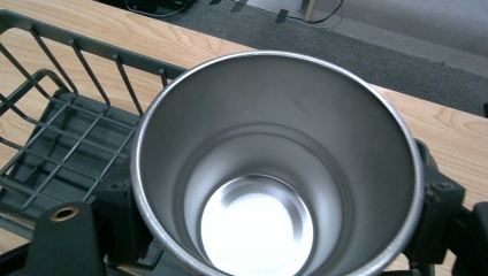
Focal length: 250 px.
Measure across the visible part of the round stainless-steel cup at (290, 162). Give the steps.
Real span ≈ 6.9 cm
Edges: (131, 162), (419, 162)
Span in the image = 419 − 131 = 288 px
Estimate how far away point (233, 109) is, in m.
0.093
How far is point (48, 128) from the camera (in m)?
0.164
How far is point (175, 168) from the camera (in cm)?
8.5
